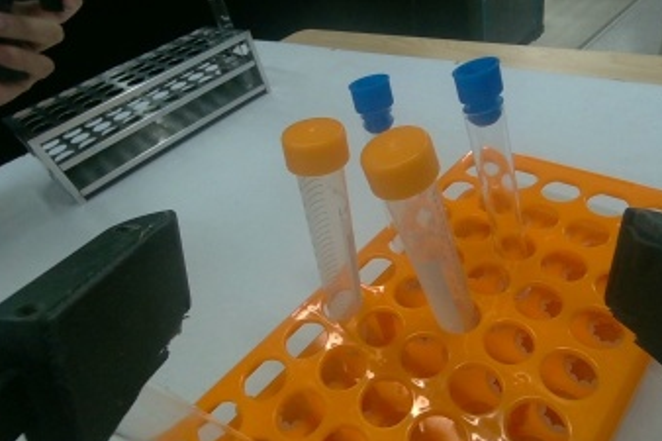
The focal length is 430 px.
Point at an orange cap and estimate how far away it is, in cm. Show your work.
Position in the image: (398, 159)
Edge pixels: (367, 179), (432, 147)
Size in the image = √((432 − 367)² + (179 − 147)²) = 72 px
True size ≈ 1.9 cm
Distance from the camera = focal length × true size / size in the image = 430 × 1.9 / 72 = 11.3 cm
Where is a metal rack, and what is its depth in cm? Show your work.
Position in the image: (96, 130)
Edge pixels: (42, 161), (256, 60)
Size in the image = √((256 − 42)² + (161 − 60)²) = 237 px
True size ≈ 23.8 cm
Distance from the camera = focal length × true size / size in the image = 430 × 23.8 / 237 = 43.2 cm
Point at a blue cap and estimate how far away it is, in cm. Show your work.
Position in the image: (476, 75)
Edge pixels: (474, 59), (487, 124)
Size in the image = √((487 − 474)² + (124 − 59)²) = 66 px
True size ≈ 2.3 cm
Distance from the camera = focal length × true size / size in the image = 430 × 2.3 / 66 = 15.0 cm
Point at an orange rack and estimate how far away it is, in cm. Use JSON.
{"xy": [373, 389], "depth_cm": 15.8}
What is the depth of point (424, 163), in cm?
11.4
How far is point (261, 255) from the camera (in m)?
0.298
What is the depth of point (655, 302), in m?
0.072
